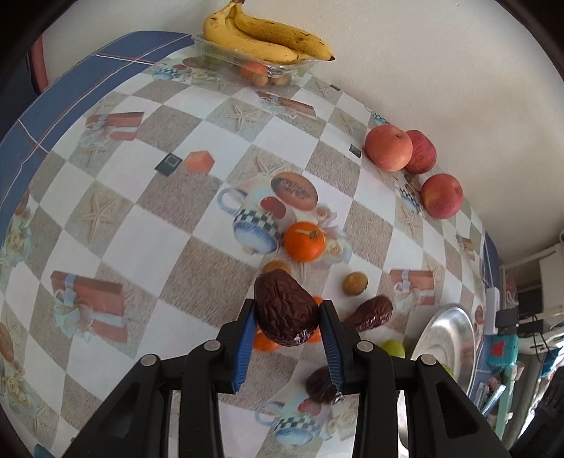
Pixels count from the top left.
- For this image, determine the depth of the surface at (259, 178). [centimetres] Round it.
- roughly 21 cm
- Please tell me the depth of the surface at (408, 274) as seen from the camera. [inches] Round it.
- roughly 10 in
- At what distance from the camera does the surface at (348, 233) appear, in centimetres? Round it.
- roughly 23 cm
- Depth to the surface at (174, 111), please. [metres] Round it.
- roughly 0.20 m
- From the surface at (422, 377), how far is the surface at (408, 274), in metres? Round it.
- roughly 0.22 m
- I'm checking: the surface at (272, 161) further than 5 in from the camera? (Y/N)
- Y
